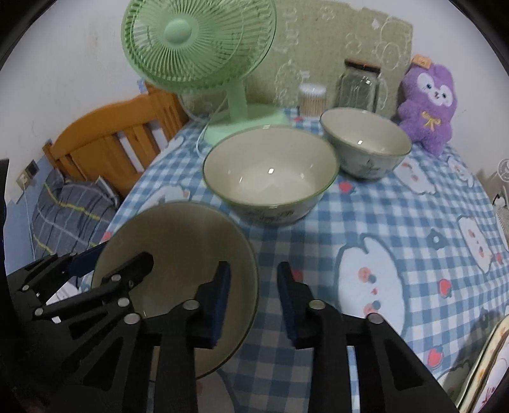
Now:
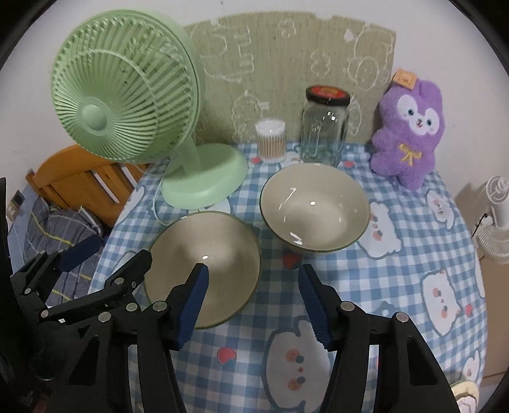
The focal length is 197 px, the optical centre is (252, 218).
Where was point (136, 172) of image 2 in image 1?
[170, 132]
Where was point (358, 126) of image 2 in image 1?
[384, 101]
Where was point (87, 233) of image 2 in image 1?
[103, 203]
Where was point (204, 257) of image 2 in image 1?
[265, 171]
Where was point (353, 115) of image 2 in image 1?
[381, 91]
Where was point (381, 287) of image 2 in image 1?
[428, 217]
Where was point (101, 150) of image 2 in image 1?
[167, 69]
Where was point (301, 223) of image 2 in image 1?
hidden
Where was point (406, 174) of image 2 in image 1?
[429, 139]
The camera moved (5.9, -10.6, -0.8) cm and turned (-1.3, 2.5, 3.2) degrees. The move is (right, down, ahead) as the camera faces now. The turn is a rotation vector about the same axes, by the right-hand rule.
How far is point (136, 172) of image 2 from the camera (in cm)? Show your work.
Same point in image 1: (170, 132)
Lens distortion: too large to triangulate
Depth by eye ≈ 45.5 cm
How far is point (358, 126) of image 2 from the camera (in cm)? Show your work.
Same point in image 1: (384, 101)
Lens distortion: too large to triangulate
Depth by eye ≈ 33.4 cm
